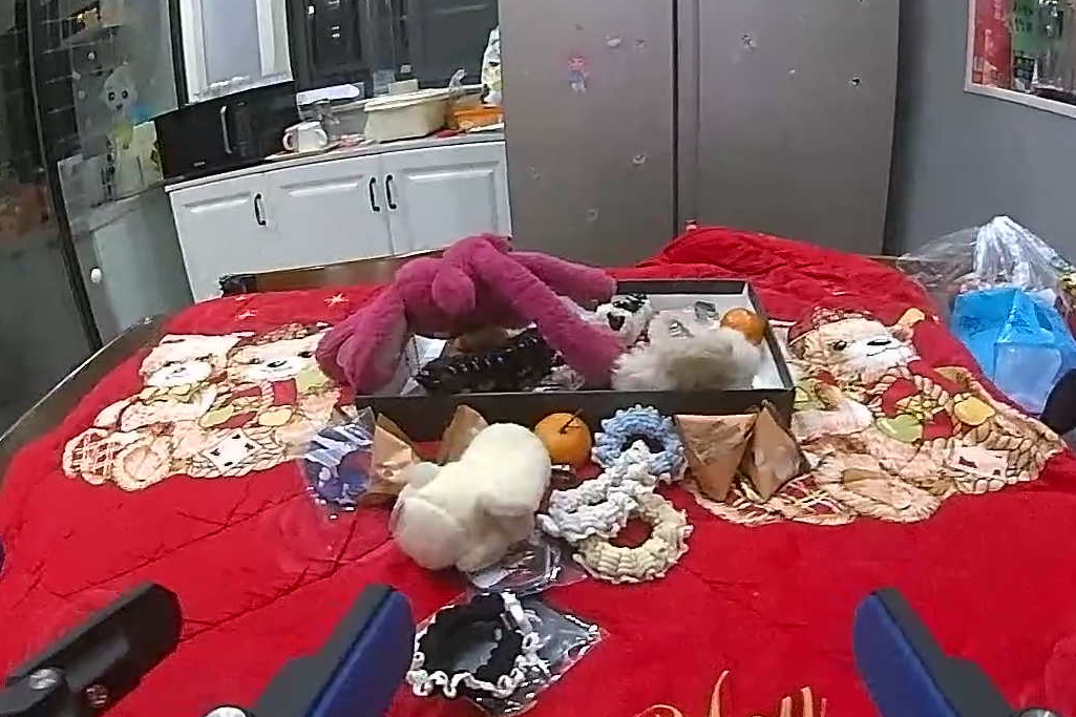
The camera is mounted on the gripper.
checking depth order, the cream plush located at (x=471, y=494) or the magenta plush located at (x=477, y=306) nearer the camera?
In the depth comparison of the cream plush located at (x=471, y=494) and the magenta plush located at (x=477, y=306), the closer one is the cream plush.
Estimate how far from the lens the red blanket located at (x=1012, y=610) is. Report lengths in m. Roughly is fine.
The red blanket located at (x=1012, y=610) lies at roughly 0.30 metres from the camera.
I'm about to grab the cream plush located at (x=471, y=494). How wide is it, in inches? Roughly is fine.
The width of the cream plush located at (x=471, y=494) is 2 inches.
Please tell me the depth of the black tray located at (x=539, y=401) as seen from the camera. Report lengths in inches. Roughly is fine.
The camera sees the black tray located at (x=539, y=401) at a depth of 17 inches.
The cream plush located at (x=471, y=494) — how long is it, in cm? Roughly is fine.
Physically, the cream plush located at (x=471, y=494) is about 9 centimetres in length.
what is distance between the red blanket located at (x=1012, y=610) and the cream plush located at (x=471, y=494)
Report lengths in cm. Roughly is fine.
The Euclidean distance from the red blanket located at (x=1012, y=610) to the cream plush located at (x=471, y=494) measures 30 centimetres.
